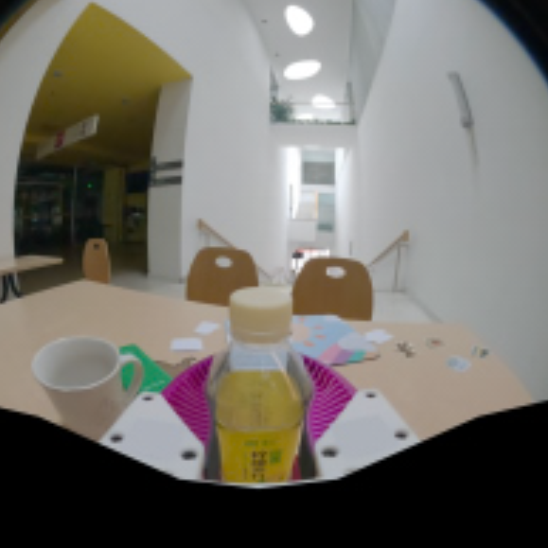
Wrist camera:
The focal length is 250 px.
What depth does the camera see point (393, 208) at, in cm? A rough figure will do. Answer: 326cm
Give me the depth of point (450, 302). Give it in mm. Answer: 1839mm
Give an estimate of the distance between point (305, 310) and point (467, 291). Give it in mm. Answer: 1486mm
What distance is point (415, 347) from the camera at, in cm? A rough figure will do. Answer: 46cm
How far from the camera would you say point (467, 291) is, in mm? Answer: 1570mm
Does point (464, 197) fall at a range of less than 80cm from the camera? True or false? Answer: False
